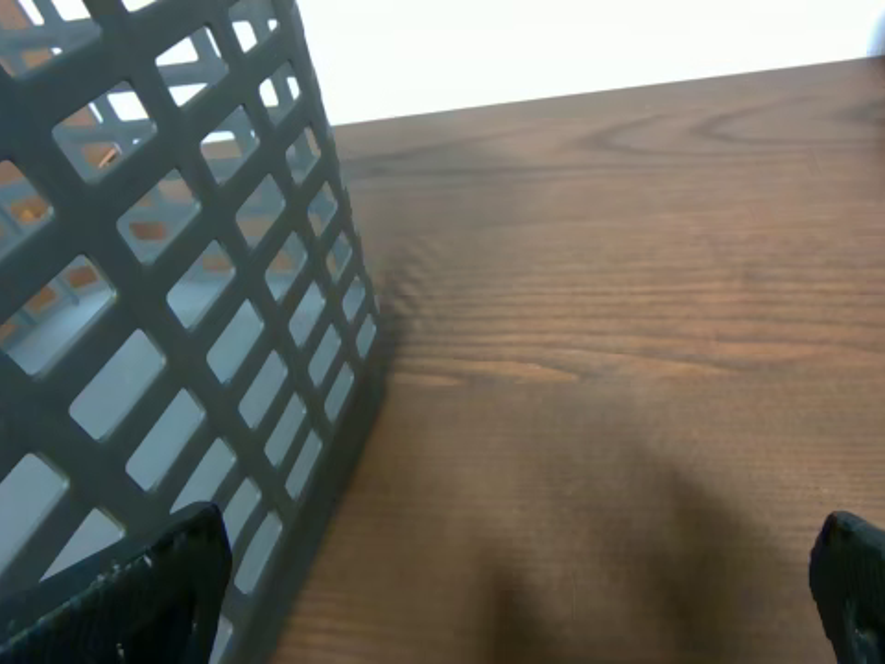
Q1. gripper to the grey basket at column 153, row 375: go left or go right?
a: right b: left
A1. b

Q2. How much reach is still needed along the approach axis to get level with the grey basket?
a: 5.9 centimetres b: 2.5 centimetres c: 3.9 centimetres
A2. a

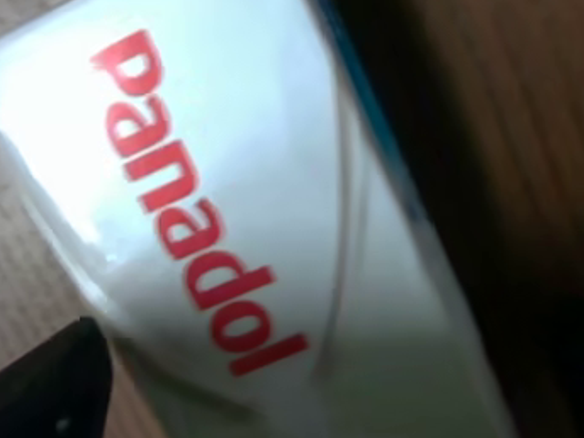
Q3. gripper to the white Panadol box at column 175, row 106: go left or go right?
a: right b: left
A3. b

